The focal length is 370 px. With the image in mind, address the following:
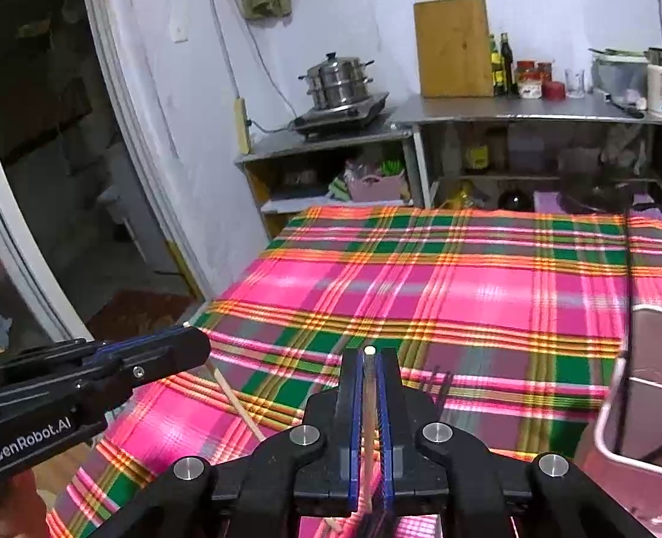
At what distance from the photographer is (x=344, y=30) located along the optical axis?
143.8 cm

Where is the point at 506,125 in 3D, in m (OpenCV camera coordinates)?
(0.698, -0.584, 1.311)

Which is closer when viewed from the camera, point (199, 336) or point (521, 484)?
point (521, 484)

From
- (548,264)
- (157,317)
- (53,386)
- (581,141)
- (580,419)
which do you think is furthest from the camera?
(157,317)

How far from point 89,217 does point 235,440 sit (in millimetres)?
3219

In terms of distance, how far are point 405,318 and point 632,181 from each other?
53.07 inches

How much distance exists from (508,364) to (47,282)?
114.5cm

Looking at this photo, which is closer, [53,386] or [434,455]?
[434,455]

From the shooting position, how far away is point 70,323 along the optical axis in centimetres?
93.9

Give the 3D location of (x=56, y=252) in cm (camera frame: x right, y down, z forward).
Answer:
(-232.3, -13.5, 251.7)

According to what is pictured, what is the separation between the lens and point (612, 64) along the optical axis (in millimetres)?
912

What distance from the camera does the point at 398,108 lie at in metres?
1.325

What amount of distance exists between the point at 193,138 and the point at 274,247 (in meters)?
0.851

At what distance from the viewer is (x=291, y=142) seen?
1.412 meters

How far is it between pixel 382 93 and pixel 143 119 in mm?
963

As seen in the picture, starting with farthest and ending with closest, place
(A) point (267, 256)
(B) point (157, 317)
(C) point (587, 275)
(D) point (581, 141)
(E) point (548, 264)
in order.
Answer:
(B) point (157, 317)
(D) point (581, 141)
(A) point (267, 256)
(E) point (548, 264)
(C) point (587, 275)

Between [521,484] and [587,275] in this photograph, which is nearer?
[521,484]

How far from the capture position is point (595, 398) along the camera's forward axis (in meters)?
0.262

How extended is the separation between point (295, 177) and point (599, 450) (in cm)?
155.2

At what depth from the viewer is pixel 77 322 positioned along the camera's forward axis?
958 millimetres

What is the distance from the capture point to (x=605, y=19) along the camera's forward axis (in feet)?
3.064

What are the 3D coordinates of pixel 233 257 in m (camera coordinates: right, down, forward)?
(-0.417, -0.049, 1.566)

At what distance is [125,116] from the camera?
116.0 centimetres
